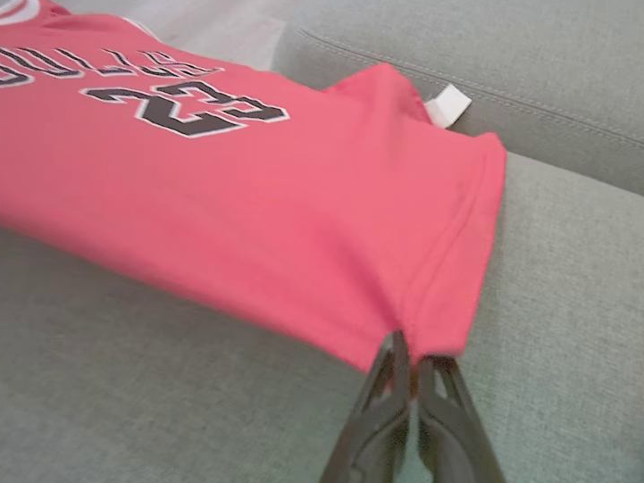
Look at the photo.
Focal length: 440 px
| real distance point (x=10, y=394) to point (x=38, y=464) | 3.1 centimeters |
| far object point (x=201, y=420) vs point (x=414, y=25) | Point (x=414, y=25) |
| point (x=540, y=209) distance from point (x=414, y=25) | 26.6 centimeters |
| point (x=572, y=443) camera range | 14.3 centimeters |
